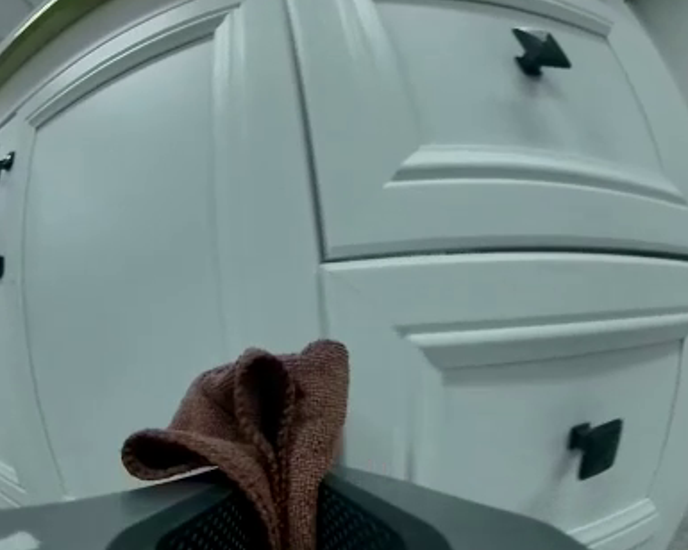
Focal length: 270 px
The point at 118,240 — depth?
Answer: The point at 118,240 sits about 0.129 m away.
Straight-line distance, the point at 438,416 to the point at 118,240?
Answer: Best guess: 0.200 m.
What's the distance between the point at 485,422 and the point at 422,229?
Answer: Straight line: 0.096 m.
